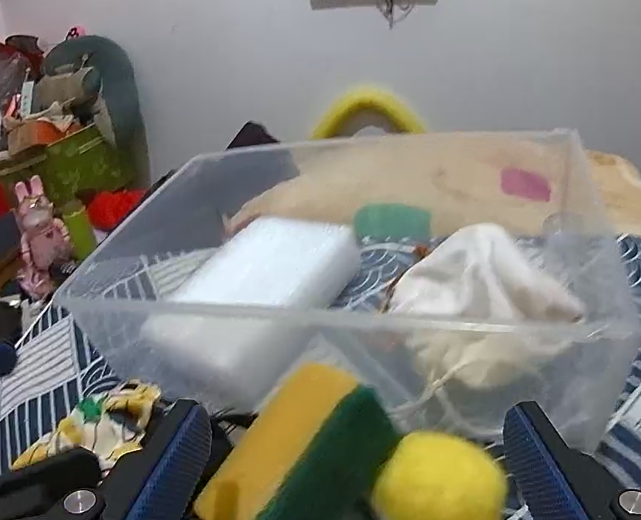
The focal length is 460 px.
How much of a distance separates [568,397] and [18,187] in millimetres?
1199

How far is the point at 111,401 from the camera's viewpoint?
0.566 ft

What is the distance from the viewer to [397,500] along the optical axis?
130 mm

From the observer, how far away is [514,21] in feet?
4.037

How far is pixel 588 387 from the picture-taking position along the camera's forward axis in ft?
0.429

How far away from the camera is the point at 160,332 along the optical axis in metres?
0.187

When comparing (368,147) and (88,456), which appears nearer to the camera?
(88,456)

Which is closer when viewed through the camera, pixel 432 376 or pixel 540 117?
pixel 432 376

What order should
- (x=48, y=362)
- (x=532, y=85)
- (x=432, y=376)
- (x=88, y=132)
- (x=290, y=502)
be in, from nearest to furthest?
(x=290, y=502) < (x=432, y=376) < (x=48, y=362) < (x=532, y=85) < (x=88, y=132)

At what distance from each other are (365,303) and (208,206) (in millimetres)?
143

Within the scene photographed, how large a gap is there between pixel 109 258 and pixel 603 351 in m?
0.240

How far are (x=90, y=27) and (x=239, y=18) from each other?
2.212ft

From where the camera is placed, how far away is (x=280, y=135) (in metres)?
1.645

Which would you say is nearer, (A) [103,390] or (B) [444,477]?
(B) [444,477]

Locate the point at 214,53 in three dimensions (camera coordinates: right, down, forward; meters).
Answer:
(-0.389, -0.748, 1.525)

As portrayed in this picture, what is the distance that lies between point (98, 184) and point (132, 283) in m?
1.513

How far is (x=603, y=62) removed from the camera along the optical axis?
1.209 metres

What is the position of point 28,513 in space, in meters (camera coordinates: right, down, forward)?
(-0.080, 0.065, 0.091)

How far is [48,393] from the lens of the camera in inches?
10.04

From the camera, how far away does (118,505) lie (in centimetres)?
7.1

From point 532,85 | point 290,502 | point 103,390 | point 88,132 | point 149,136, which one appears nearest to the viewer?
point 290,502

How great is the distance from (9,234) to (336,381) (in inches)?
48.49

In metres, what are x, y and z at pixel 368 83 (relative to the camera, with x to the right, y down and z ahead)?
(0.152, -0.596, 1.470)
